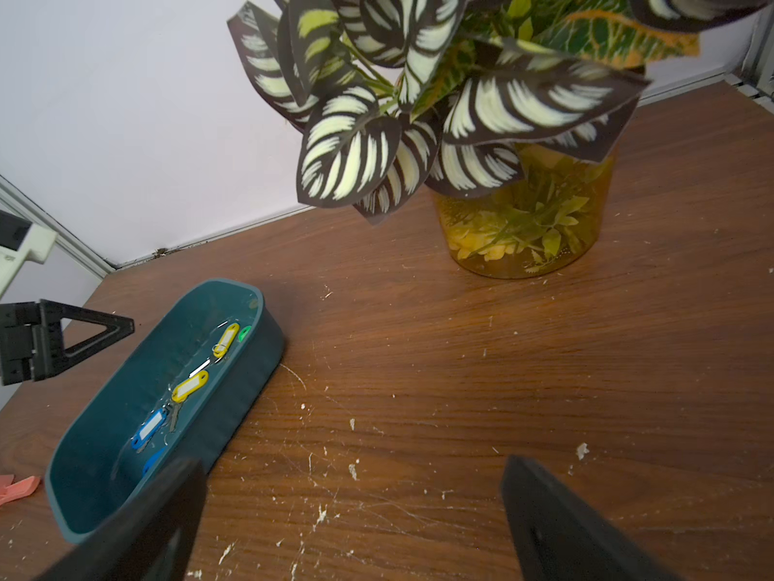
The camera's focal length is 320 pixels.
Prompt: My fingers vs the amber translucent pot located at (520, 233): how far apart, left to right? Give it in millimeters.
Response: right: 143 mm

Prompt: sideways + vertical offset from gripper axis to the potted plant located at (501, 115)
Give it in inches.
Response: right: 2.0 in, up: 3.5 in

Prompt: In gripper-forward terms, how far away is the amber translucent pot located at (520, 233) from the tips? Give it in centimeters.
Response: 20.4 cm

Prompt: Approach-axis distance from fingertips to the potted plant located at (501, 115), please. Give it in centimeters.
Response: 6.8 cm

